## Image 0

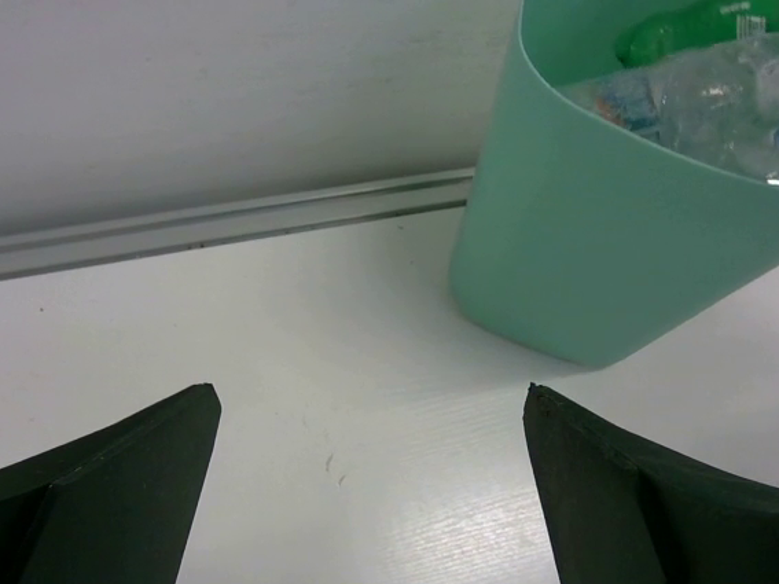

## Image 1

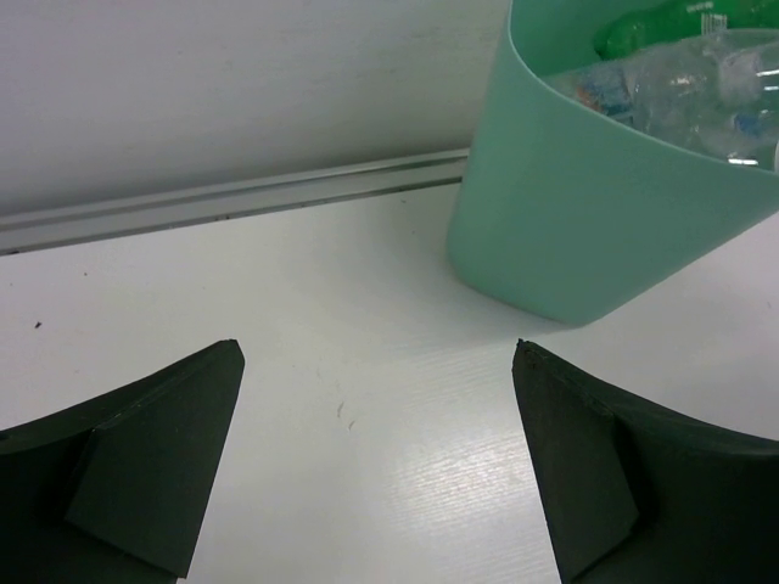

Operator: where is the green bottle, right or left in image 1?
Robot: right
